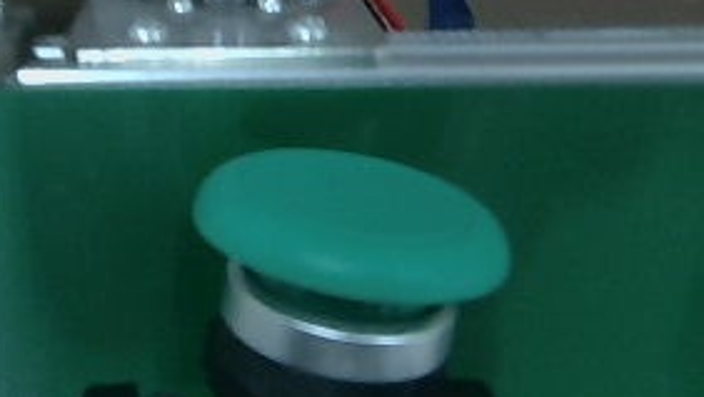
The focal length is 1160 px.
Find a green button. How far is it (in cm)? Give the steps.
Position in the image: (343, 225)
Opposite edges: (195, 198), (507, 255)
Apparent size = √((507 − 195)² + (255 − 198)²) = 317 px
True size ≈ 4.1 cm
Distance = focal length × true size / apparent size = 1160 × 4.1 / 317 = 15.0 cm
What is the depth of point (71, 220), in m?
0.18
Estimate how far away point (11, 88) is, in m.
0.17
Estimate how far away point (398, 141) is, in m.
0.17
